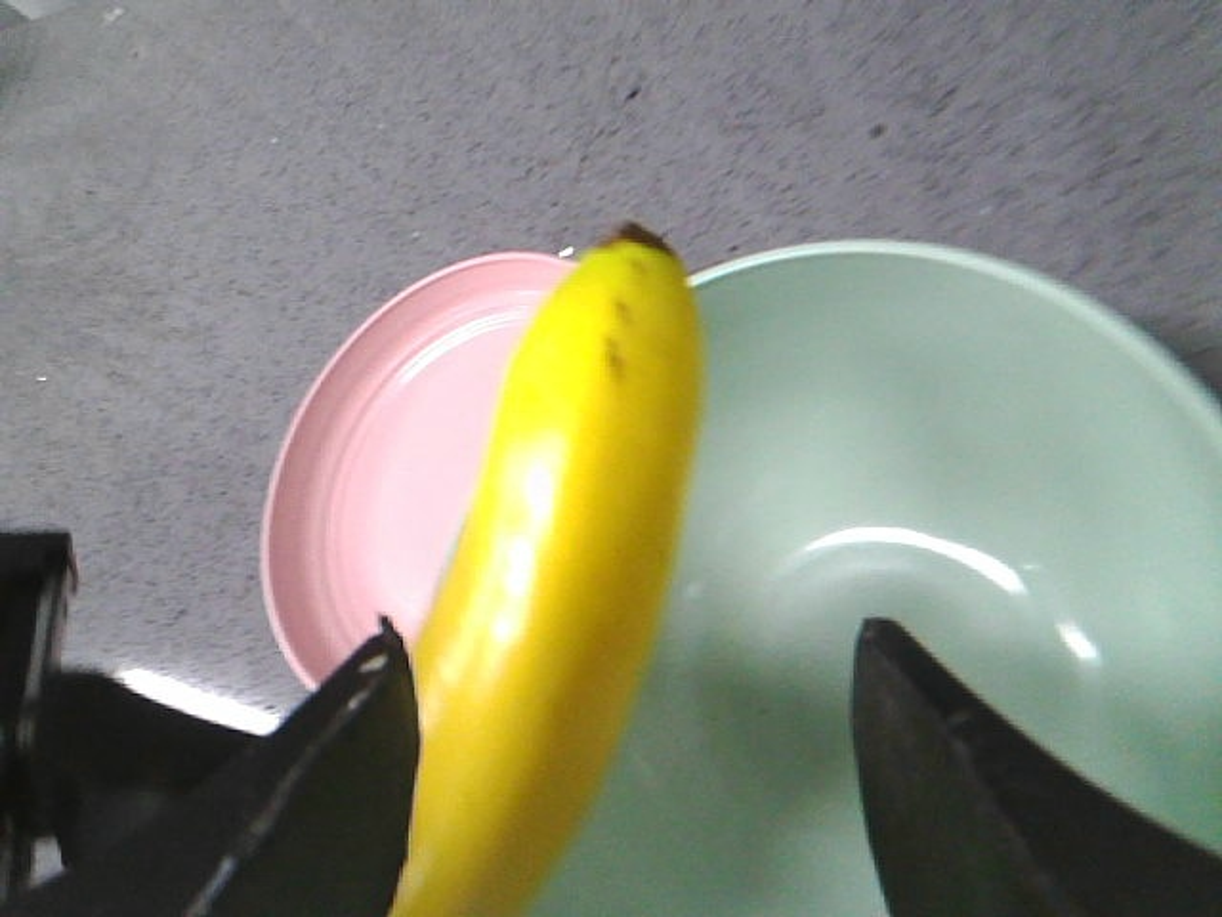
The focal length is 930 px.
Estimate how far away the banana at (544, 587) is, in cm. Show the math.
Real size: about 3.6 cm
Edges: (453, 557), (656, 624)
Size in the image = sqrt((656 - 453)^2 + (624 - 557)^2) = 214 px
Distance from the camera = focal length * real size / size in the image = 930 * 3.6 / 214 = 15.6 cm
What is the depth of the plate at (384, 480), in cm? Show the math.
Real size: about 18.8 cm
Edges: (294, 672), (466, 260)
Size in the image = sqrt((466 - 294)^2 + (672 - 260)^2) = 446 px
Distance from the camera = focal length * real size / size in the image = 930 * 18.8 / 446 = 39.2 cm
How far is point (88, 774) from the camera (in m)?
0.178
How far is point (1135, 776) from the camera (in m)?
0.206
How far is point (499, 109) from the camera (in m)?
0.494
